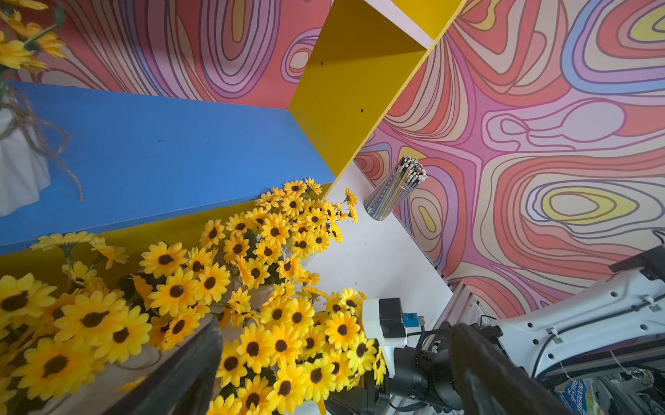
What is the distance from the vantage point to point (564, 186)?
1.836 feet

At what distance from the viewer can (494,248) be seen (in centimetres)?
68.3

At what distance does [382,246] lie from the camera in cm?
65.7

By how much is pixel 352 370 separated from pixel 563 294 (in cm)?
67.6

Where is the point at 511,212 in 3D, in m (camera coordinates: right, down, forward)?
(0.487, 0.023, 0.638)

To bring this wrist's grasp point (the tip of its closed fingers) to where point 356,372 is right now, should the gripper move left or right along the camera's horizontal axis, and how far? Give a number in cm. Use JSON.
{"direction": "right", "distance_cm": 2.6}

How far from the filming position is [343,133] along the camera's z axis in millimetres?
444

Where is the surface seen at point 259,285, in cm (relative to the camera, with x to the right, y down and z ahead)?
(-9.7, 10.0, 30.5)

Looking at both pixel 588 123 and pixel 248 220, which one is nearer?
pixel 248 220

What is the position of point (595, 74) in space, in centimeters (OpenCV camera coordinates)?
(55.9, -26.0, 49.5)

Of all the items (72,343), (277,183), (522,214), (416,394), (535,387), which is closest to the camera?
(535,387)

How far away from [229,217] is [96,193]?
0.421 ft

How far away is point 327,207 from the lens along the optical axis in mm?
395

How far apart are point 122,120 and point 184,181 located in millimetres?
110

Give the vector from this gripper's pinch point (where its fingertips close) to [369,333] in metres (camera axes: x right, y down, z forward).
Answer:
(0.040, 0.086, 0.166)

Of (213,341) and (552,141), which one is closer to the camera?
(213,341)

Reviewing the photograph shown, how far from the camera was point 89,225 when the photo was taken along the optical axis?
0.216 m

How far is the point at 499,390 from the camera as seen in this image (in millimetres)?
68

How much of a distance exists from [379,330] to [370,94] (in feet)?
1.091

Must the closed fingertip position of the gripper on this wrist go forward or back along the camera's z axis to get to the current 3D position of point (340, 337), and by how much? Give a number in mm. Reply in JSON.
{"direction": "forward", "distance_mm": 160}

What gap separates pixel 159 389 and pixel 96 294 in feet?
0.590

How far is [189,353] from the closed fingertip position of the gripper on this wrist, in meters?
0.051

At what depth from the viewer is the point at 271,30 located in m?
0.578

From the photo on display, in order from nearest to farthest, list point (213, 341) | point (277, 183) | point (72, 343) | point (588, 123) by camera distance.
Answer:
point (213, 341) < point (72, 343) < point (277, 183) < point (588, 123)

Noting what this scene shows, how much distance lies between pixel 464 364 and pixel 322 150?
44.2 cm

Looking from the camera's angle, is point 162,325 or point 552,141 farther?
point 552,141

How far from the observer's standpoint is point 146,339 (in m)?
0.196
